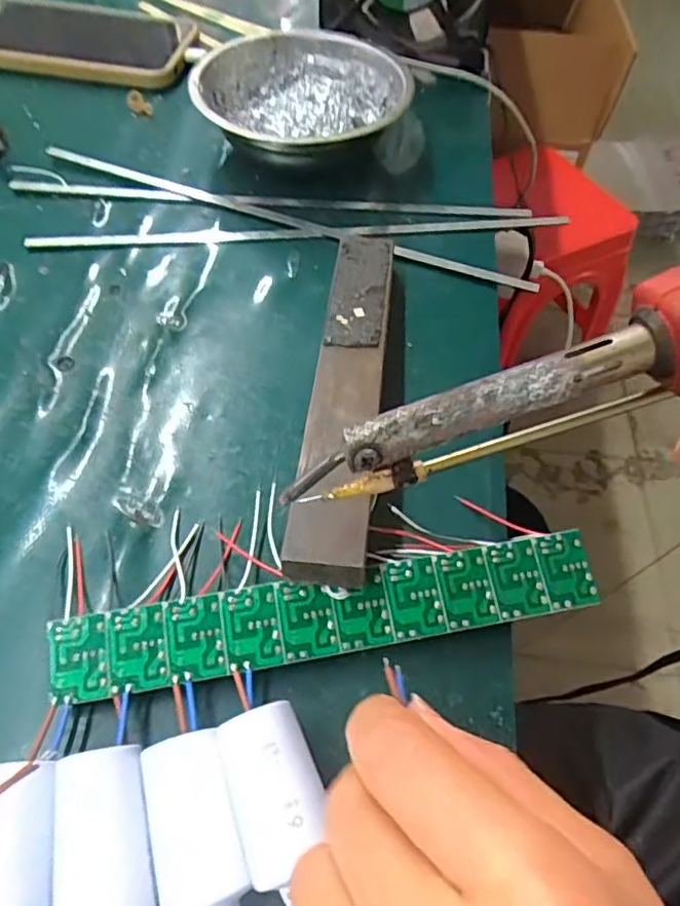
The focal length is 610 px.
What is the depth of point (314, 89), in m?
0.36
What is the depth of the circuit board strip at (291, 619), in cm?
21.2
